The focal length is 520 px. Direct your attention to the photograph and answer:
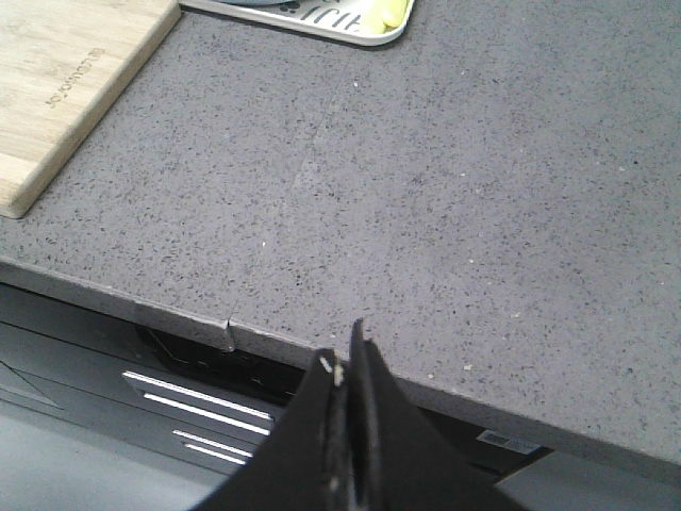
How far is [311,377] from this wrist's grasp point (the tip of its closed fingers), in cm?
2.2

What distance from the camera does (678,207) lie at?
1.235ft

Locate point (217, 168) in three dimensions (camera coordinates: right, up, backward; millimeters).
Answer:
(-85, 53, -374)

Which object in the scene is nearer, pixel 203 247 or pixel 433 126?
pixel 203 247

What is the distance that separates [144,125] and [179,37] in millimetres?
105

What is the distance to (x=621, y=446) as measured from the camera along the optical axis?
28.2cm

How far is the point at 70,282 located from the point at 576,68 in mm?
430

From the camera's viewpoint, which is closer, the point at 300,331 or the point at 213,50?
the point at 300,331

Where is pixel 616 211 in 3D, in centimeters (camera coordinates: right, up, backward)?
(19.6, 2.2, -37.1)

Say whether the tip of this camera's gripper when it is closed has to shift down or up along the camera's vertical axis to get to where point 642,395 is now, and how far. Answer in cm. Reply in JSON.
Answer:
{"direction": "down", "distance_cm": 5.4}

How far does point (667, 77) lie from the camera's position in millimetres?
458

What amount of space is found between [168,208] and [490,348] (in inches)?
8.85

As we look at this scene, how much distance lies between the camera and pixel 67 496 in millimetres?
981

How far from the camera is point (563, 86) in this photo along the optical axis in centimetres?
44.3

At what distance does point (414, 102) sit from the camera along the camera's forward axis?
42.3cm

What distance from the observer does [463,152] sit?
0.395m

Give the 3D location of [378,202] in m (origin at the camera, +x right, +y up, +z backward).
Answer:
(0.029, 0.028, -0.365)

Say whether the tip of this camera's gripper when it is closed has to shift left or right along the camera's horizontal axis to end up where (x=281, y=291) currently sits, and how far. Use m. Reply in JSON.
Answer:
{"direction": "left", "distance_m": 0.037}

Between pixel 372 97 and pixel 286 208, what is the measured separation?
0.130 meters

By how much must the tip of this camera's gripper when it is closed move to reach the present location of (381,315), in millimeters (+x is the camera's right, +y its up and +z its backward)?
(24, -12, -201)

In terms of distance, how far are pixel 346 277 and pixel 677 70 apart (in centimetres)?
36.5

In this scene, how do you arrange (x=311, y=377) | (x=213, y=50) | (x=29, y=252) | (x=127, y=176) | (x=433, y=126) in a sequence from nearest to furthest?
(x=311, y=377), (x=29, y=252), (x=127, y=176), (x=433, y=126), (x=213, y=50)

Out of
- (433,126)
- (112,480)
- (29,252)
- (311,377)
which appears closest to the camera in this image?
(311,377)

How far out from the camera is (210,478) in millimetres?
1005

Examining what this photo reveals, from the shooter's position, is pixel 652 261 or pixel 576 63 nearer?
pixel 652 261

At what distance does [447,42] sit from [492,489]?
18.18 inches

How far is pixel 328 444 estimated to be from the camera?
0.077m
